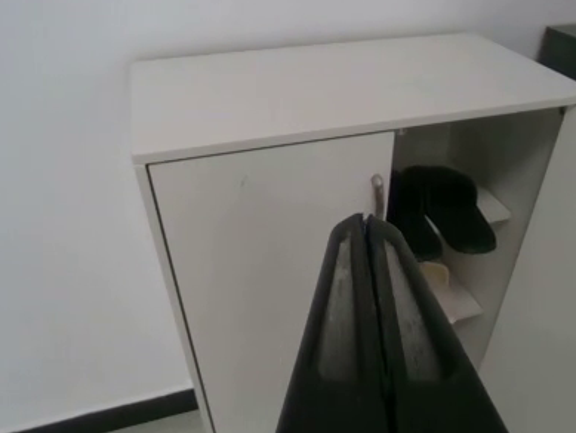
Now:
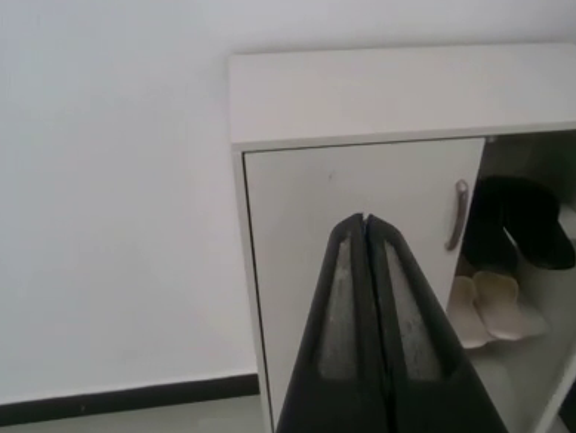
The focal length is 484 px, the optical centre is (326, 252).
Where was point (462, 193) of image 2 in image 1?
[378, 187]
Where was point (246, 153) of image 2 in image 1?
[150, 165]
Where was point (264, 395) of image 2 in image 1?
[203, 410]
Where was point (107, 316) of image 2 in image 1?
[29, 347]
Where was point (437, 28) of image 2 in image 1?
[344, 25]
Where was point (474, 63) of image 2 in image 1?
[382, 57]
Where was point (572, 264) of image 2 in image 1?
[493, 247]
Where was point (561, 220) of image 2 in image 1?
[480, 204]
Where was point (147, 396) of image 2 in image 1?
[84, 425]
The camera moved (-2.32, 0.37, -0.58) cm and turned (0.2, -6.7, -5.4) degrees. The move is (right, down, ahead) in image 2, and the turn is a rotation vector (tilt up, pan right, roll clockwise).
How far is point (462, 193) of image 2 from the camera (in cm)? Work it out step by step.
Match in image 1: (378, 187)
Lens distortion: small
With the camera's turn undone = (378, 187) rotated by (-0.2, 6.7, 5.4) degrees = (442, 195)
Disparity in x = 442 − 462 = -20 px
Pixels from centre = 442 − 326 = 116 px
Depth = (focal length × move right − pixels from centre × move ahead) ÷ disparity = (484 × (-2.32) − 116 × (-0.58)) ÷ (-20) = (-1122.88 − (-67.28)) ÷ (-20) = -1055.6 ÷ (-20) = 52.8 cm
